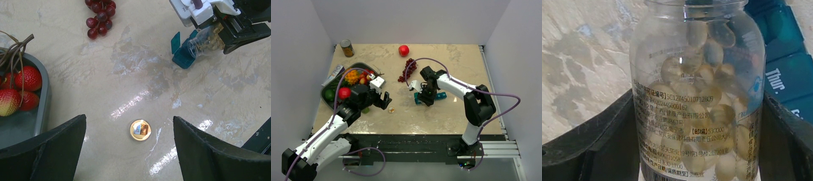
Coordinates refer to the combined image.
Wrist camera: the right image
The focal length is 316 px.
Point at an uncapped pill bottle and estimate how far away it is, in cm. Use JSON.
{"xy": [695, 100], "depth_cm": 10.2}
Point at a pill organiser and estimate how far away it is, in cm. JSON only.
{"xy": [793, 76], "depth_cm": 15.8}
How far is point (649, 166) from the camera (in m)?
0.117
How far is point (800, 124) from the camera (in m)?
0.099
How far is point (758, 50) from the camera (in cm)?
11.1
